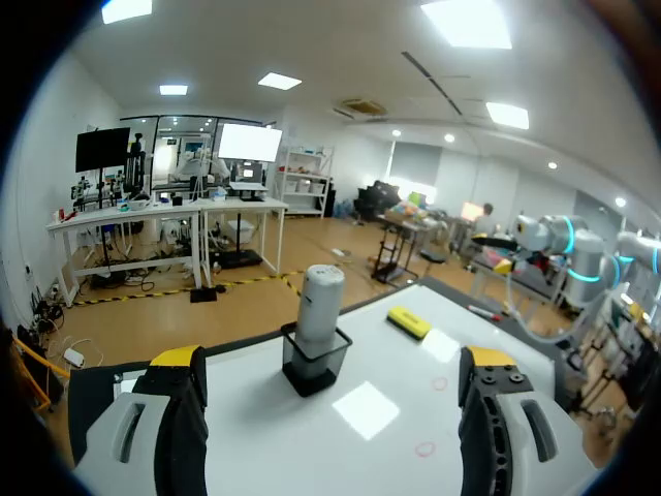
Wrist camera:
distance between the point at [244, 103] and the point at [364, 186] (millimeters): 3878
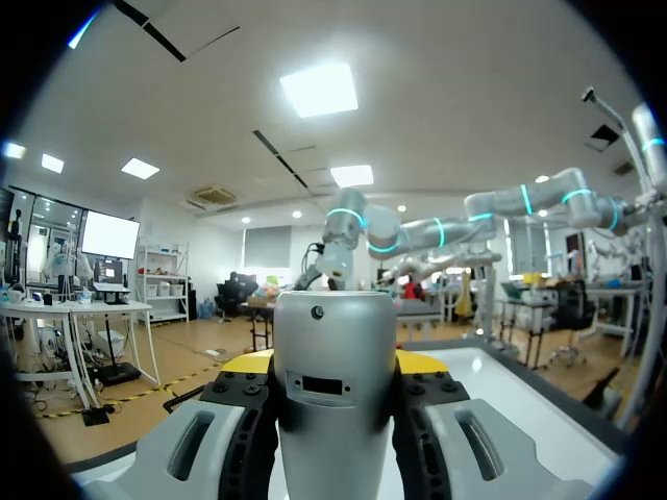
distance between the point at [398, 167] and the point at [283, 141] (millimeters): 1698
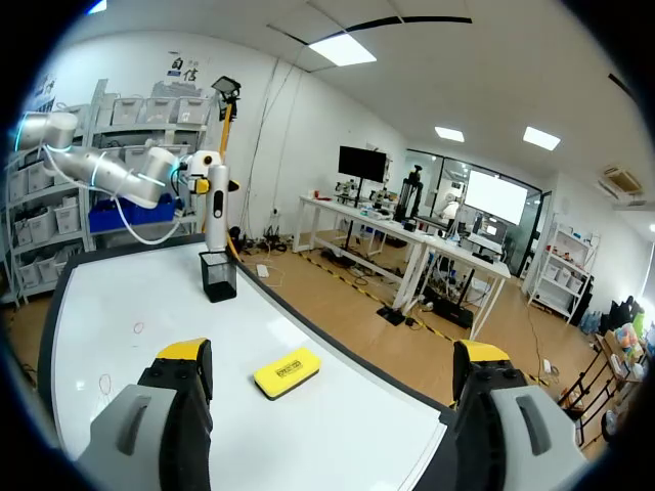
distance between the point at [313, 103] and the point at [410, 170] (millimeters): 3746
